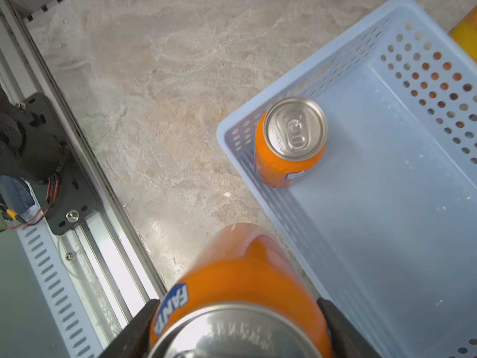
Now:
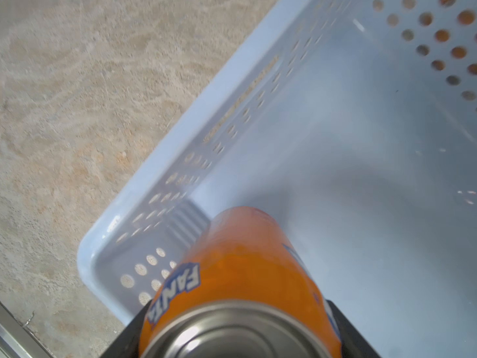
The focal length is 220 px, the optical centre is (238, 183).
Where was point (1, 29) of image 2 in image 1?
[165, 32]
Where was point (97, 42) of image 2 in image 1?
[219, 49]
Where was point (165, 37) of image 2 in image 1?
[259, 54]
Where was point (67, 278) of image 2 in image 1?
[163, 180]
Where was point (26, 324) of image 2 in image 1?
[125, 206]
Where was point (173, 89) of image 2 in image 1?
[258, 81]
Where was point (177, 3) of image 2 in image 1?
[269, 39]
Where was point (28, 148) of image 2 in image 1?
[161, 97]
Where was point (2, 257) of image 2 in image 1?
[122, 158]
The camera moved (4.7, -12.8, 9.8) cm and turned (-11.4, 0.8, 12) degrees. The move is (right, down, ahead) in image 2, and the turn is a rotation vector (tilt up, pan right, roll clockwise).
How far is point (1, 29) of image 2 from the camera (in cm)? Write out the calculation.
In image 1: (165, 32)
Lens distortion: small, but non-square pixels can throw off triangulation
Depth ≈ 20.5 cm
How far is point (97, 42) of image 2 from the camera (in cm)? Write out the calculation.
In image 1: (219, 49)
Lens distortion: small, but non-square pixels can throw off triangulation
Depth ≈ 20.0 cm
